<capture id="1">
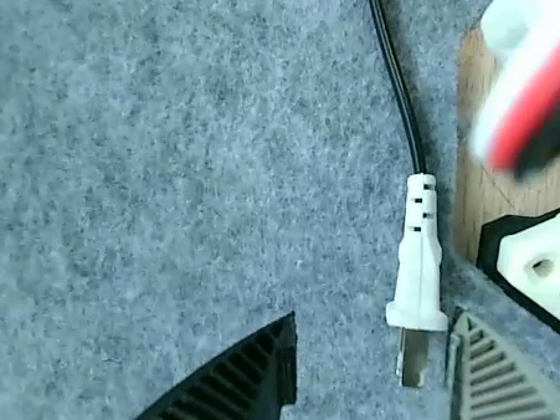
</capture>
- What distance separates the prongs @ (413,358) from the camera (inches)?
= 5.4
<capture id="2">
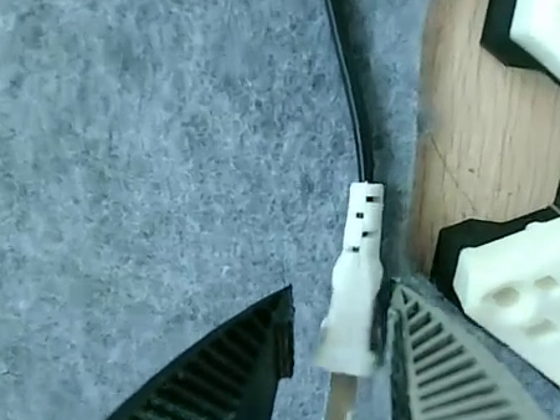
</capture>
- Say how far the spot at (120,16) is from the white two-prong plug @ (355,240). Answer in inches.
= 2.7
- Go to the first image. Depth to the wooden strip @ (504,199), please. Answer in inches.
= 5.6
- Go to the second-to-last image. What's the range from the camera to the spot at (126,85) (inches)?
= 6.1
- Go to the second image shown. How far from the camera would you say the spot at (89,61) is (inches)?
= 5.0
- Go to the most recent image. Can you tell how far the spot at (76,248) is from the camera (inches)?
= 5.5
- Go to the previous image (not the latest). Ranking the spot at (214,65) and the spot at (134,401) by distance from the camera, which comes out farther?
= spot at (134,401)
